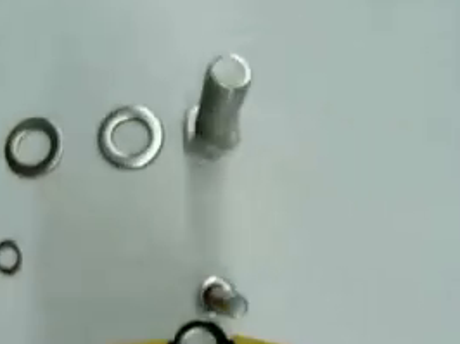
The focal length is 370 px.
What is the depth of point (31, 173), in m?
0.190
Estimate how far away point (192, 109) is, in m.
0.202
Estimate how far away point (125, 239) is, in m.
0.185
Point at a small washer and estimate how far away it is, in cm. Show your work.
Location: (123, 159)
Opposite edges: (99, 137), (161, 137)
Apparent span = 161 - 99 = 62 px
Physical span ≈ 3.5 cm
Distance = focal length × physical span / apparent span = 370 × 3.5 / 62 = 20.9 cm
